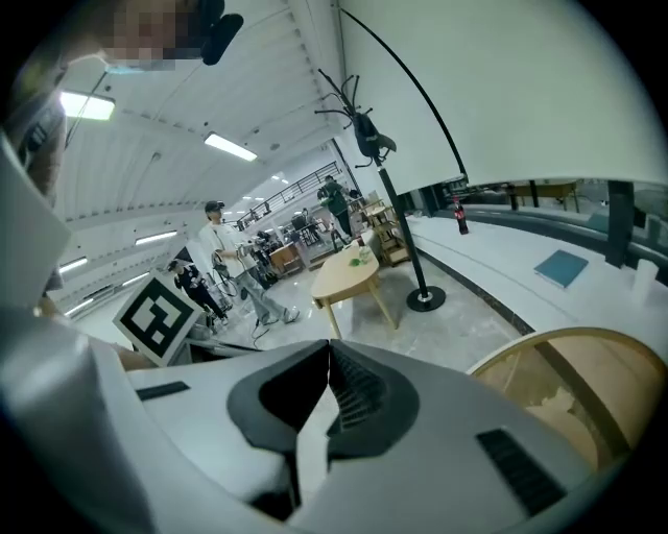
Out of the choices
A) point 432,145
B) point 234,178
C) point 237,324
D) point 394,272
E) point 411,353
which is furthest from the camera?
point 234,178

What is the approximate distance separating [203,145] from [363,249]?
9.618 feet

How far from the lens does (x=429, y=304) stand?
102.3 cm

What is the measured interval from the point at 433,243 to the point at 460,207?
0.530m

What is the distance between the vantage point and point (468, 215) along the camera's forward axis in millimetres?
1016

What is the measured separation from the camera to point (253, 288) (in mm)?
1820

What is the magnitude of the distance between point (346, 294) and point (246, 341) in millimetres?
1756

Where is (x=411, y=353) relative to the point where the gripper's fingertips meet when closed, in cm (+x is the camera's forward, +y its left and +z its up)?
(66.6, -46.9, -45.0)

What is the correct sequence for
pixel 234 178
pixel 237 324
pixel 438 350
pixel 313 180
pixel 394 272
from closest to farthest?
1. pixel 438 350
2. pixel 394 272
3. pixel 237 324
4. pixel 234 178
5. pixel 313 180

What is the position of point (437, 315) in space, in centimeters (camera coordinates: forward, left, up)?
(91.0, -71.6, -33.9)

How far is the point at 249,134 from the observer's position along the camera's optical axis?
2139 mm

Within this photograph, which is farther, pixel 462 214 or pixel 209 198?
pixel 209 198

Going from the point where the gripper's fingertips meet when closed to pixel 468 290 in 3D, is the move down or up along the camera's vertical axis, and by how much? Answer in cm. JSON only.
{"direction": "down", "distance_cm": 13.5}

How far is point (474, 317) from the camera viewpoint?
72.7cm

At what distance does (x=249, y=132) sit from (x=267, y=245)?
271.9 centimetres

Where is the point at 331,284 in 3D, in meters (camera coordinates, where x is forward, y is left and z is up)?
(1.024, -0.005, -0.127)

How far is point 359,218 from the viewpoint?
4.007 m

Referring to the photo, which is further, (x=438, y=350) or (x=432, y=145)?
(x=432, y=145)

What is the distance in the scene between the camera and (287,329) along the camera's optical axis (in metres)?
1.747

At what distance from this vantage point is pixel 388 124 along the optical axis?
49.99 inches

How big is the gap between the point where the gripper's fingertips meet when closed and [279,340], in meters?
1.777

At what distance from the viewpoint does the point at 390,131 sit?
52.45 inches

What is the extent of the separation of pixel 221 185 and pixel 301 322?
3771 mm

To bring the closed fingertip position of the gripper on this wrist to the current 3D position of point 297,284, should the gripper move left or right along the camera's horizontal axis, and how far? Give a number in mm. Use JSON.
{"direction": "left", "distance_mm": 664}

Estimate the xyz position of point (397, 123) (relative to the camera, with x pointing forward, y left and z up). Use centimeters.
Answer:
(112.5, -62.7, 133.2)

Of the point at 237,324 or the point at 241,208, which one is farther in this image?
the point at 241,208

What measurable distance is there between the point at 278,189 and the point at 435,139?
4.147 metres
